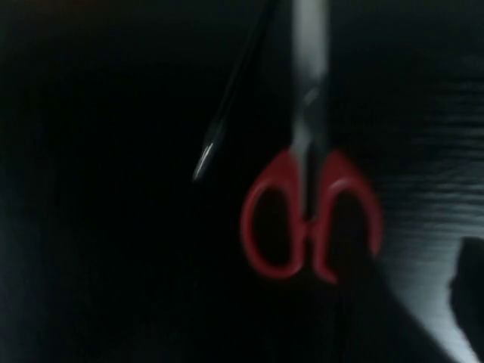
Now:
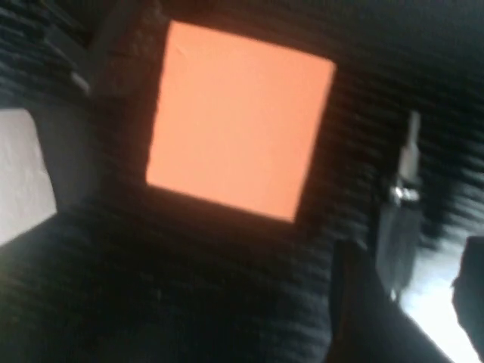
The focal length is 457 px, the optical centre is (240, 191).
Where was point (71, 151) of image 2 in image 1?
out of view
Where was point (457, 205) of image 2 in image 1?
out of view
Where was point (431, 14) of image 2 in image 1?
out of view
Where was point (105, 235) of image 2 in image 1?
out of view
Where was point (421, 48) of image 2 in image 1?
out of view
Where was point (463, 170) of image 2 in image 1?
out of view
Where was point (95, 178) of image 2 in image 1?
out of view
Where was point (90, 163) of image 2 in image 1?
out of view
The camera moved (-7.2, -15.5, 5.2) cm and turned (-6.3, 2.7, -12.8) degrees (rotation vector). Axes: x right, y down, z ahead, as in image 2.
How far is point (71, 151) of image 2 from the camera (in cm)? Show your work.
Same point in image 1: out of view, so can't triangulate
Estimated depth ≈ 18.2 cm
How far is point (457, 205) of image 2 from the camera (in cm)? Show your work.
Same point in image 1: out of view, so can't triangulate
Estimated depth ≈ 16.8 cm
